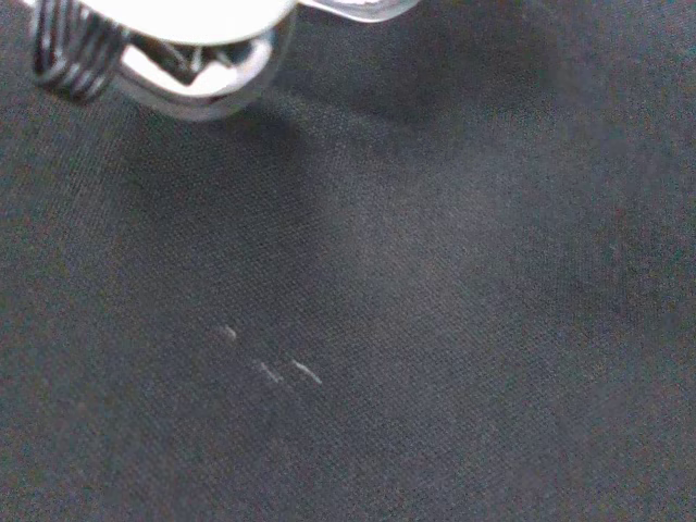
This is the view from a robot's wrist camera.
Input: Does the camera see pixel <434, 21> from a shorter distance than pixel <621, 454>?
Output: no
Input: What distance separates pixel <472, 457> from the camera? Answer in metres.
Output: It's 0.113 m away.
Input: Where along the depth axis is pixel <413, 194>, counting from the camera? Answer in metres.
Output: It's roughly 0.132 m from the lens.
